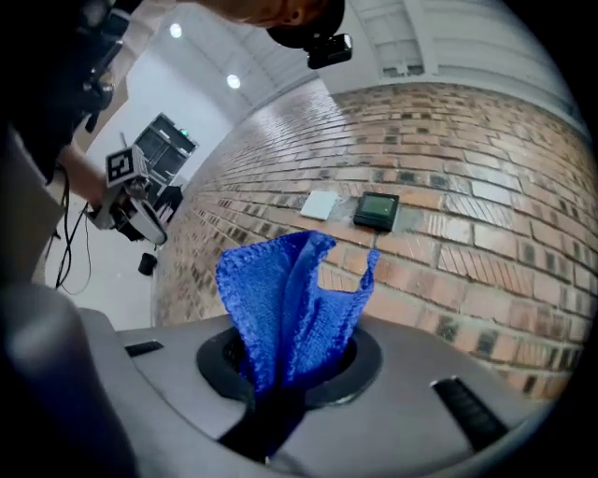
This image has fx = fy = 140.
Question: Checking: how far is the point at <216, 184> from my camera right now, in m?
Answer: 1.153

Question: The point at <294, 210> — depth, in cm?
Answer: 44.2

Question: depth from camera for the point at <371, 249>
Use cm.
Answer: 27.0

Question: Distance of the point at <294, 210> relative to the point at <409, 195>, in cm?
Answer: 31.8

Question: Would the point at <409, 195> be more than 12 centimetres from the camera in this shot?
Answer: yep

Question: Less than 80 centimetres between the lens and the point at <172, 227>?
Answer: nope

